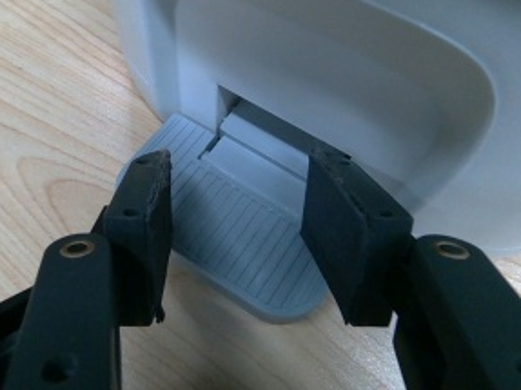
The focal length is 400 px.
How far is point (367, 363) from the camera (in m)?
0.104
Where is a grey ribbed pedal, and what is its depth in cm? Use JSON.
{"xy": [240, 242], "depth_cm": 11.2}
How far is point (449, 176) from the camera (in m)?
0.078
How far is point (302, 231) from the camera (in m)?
0.107
